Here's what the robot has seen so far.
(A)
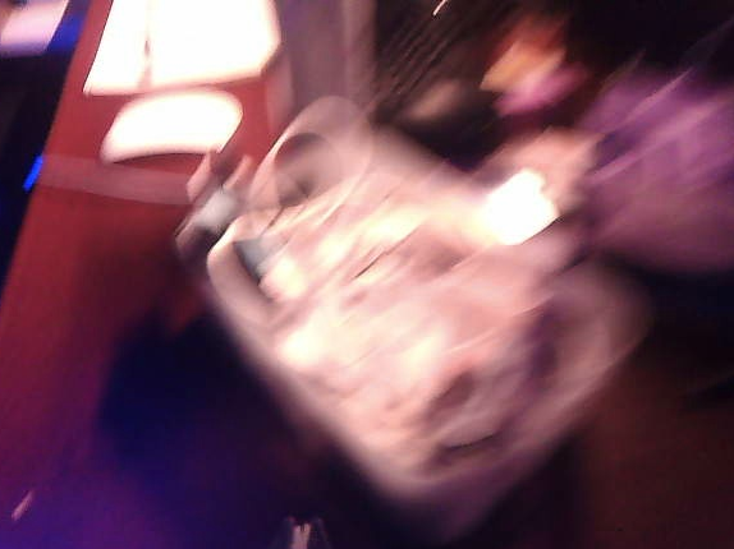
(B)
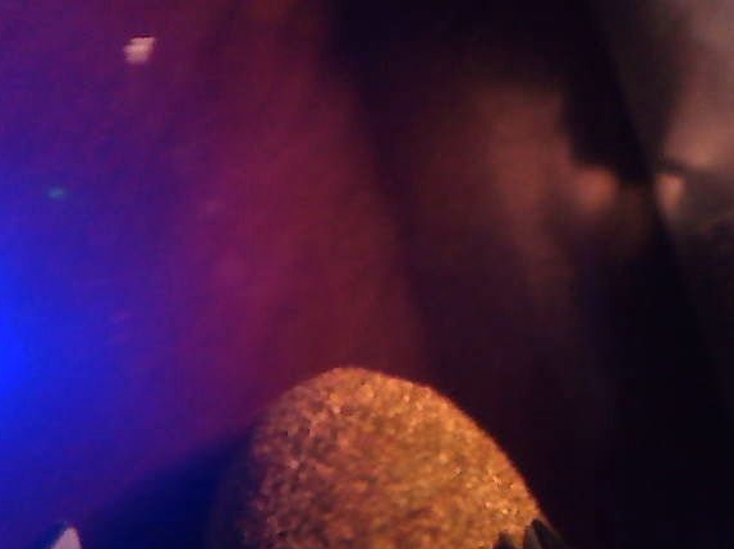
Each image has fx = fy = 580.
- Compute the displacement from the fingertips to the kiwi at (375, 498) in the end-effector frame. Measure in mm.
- 12 millimeters right, 1 millimeter up, 6 millimeters forward
